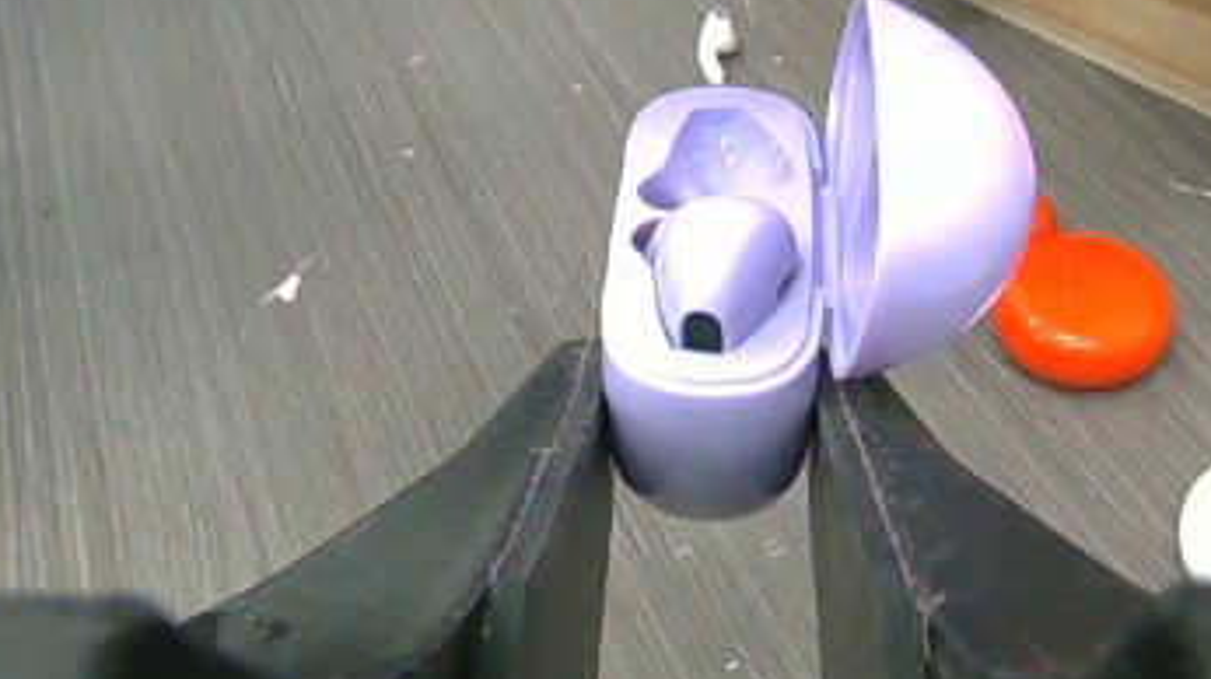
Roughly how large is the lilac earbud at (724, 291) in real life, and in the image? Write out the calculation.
Physical span ~ 1.4 cm
Edges: (724, 197), (724, 351)
Span in the image = 351 - 197 = 154 px
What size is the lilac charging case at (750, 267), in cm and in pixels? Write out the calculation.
Physical span ~ 4.6 cm
Edges: (607, 394), (979, 65)
Span in the image = sqrt((979 - 607)**2 + (394 - 65)**2) = 497 px
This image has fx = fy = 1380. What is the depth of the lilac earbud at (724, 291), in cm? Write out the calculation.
Depth = focal length * physical span / span in the image = 1380 * 1.4 / 154 = 12.5 cm
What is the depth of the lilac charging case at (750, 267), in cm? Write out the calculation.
Depth = focal length * physical span / span in the image = 1380 * 4.6 / 497 = 12.8 cm
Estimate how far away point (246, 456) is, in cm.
38.6
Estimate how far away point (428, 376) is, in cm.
40.1
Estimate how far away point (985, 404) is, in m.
0.376
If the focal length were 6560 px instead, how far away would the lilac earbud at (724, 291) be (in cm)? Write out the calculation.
Depth = focal length * physical span / span in the image = 6560 * 1.4 / 154 = 59.6 cm
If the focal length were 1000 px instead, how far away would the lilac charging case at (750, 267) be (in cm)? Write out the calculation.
Depth = focal length * physical span / span in the image = 1000 * 4.6 / 497 = 9.3 cm
